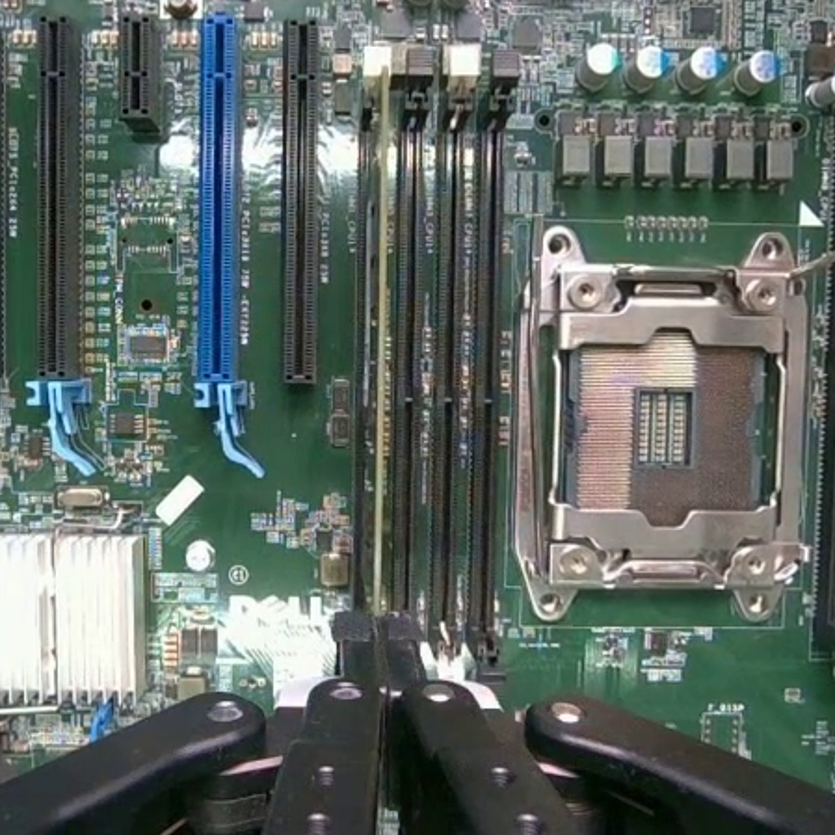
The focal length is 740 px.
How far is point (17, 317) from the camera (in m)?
0.191
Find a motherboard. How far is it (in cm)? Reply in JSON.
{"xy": [361, 281], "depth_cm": 19.0}
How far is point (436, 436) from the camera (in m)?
0.191
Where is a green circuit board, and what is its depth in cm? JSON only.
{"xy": [672, 657], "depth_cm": 19.6}
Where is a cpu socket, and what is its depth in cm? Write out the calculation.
Location: (659, 387)
Edge pixels: (659, 589), (662, 269)
Span in the image = sqrt((662 - 659)^2 + (589 - 269)^2) = 320 px
Real span ≈ 8.3 cm
Depth = focal length * real span / span in the image = 740 * 8.3 / 320 = 19.2 cm
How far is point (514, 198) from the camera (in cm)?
19.1
